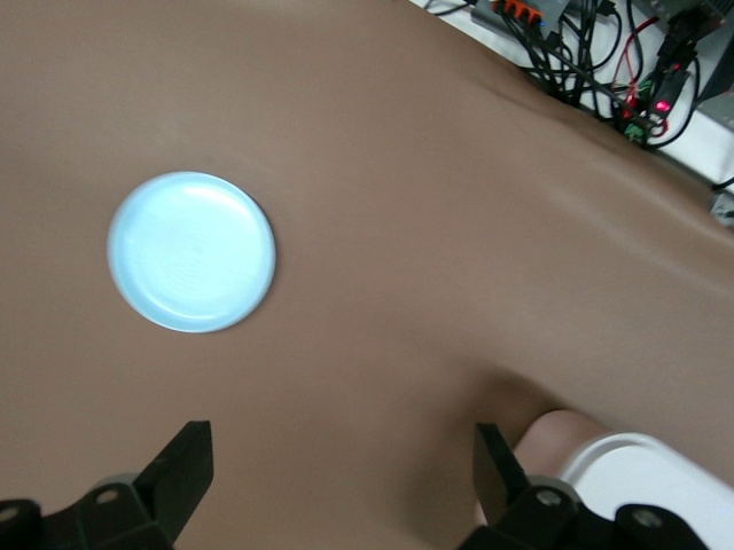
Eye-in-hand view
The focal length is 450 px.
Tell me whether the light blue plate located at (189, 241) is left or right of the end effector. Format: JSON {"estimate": "left"}
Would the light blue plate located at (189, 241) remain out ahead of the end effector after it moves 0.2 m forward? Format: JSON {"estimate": true}
